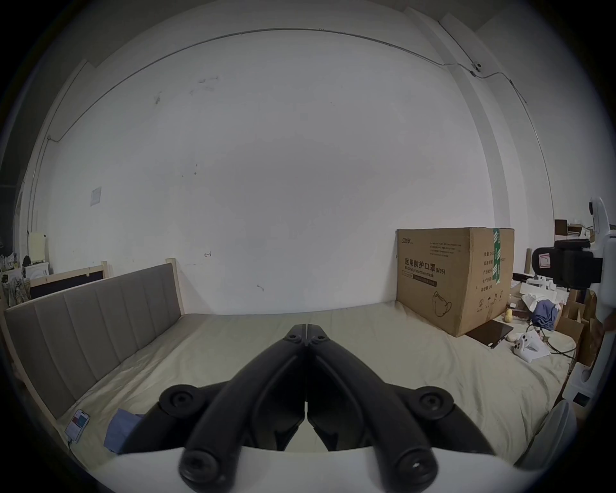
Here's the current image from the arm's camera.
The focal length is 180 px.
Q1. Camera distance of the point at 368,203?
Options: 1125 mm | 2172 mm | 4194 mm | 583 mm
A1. 1125 mm

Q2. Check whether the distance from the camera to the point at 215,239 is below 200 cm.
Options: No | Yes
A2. Yes

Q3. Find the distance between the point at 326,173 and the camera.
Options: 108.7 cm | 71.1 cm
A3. 108.7 cm

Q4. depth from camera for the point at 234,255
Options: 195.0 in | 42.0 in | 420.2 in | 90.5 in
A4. 42.0 in

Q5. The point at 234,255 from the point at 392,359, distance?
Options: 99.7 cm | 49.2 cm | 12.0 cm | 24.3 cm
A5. 99.7 cm

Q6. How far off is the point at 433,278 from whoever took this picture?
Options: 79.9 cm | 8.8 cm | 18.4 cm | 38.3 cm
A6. 79.9 cm

